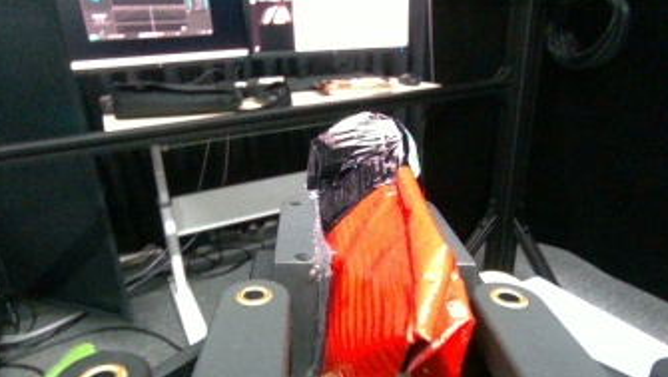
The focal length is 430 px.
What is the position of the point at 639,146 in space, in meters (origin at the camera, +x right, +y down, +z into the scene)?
(0.792, -0.108, 1.154)

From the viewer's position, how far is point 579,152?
4.299 ft

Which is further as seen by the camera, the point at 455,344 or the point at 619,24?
the point at 619,24

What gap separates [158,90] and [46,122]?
34.6cm

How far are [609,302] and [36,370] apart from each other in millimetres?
1727

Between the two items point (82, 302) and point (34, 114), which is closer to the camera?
point (34, 114)

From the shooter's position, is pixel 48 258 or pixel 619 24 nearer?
pixel 619 24

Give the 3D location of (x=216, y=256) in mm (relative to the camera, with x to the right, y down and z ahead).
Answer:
(-522, 301, 1892)

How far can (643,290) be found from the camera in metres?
1.213

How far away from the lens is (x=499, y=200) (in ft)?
4.847

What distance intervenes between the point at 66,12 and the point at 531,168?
1.485m

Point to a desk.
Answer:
(308, 96)

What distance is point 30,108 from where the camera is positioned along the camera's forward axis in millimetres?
1135

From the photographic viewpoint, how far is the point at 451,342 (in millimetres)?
65

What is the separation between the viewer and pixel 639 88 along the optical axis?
1.133 metres

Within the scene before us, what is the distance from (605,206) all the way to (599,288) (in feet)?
0.846

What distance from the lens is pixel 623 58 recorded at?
1.158 meters

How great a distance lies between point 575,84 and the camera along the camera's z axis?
128.7cm
